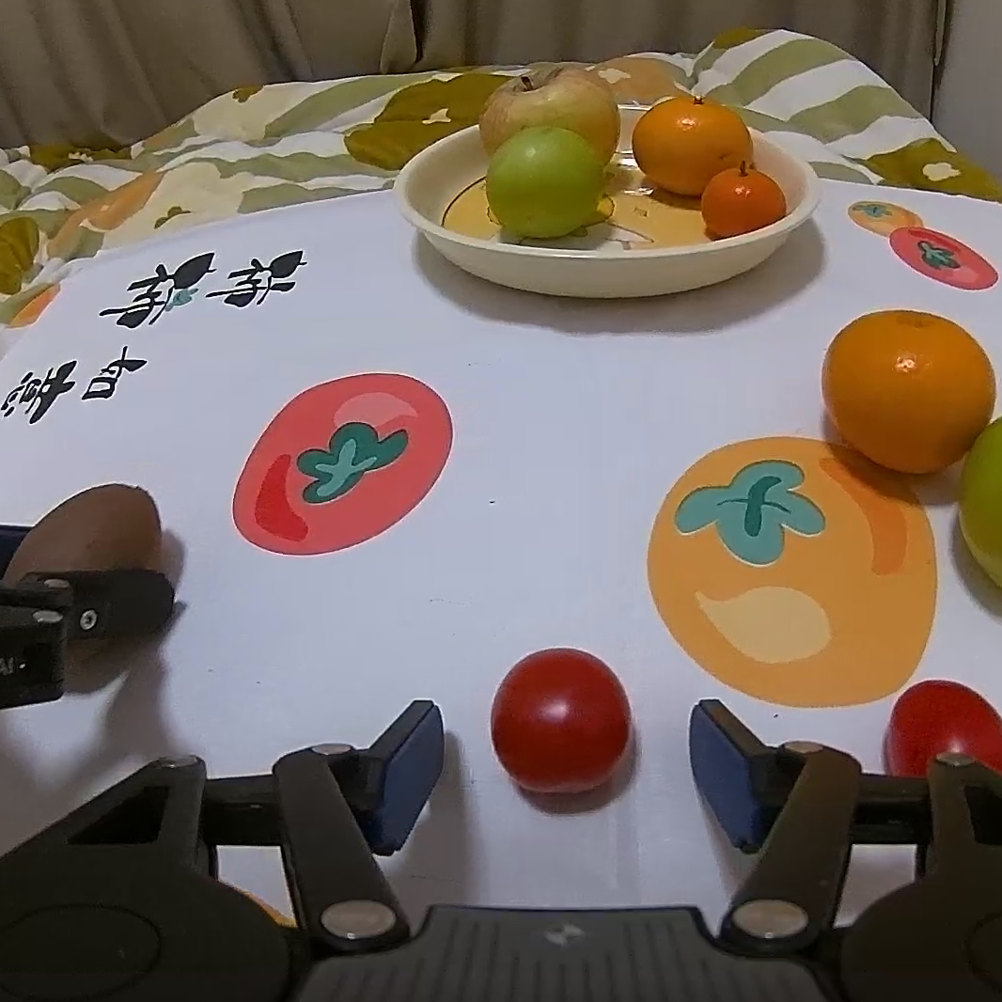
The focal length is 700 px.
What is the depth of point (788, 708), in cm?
16.6
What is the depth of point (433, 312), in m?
0.280
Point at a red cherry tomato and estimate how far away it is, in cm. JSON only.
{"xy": [557, 708], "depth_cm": 14.5}
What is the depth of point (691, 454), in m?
0.221
